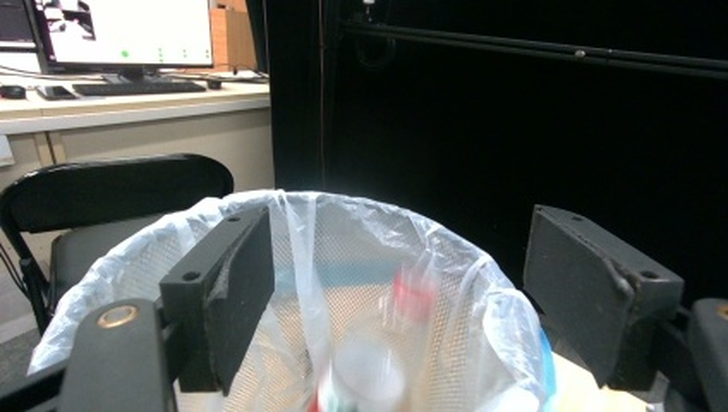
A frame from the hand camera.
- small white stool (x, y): can't see any small white stool
- liner (x, y): (447, 258)
